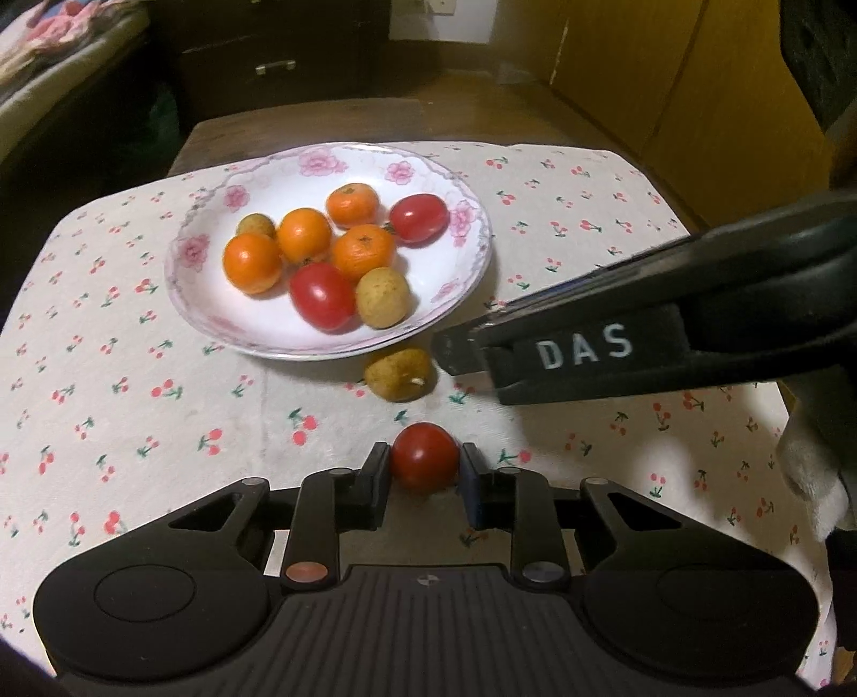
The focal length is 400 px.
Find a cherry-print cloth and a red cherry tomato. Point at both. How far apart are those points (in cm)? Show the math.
Cherry-print cloth: pixel (126, 415), depth ≈ 17.0 cm
Red cherry tomato: pixel (322, 296), depth ≈ 18.6 cm
Difference across the image ≈ 12.7 cm
Depth difference = 18.6 − 17.0 = 1.6 cm
Straight-line distance = √(difference across the image² + depth difference²) = √(12.7² + 1.6²) = 12.8 cm
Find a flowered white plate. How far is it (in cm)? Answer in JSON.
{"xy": [442, 269], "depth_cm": 22.6}
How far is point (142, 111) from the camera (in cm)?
54.7
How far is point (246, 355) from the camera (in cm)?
19.9
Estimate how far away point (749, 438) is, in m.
0.200
